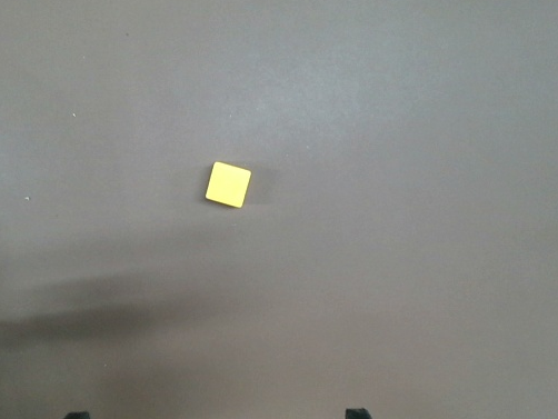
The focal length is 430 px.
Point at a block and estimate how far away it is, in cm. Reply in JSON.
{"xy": [228, 183], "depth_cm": 58.6}
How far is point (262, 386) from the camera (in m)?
0.69
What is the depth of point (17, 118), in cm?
59.1
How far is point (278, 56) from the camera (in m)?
0.58
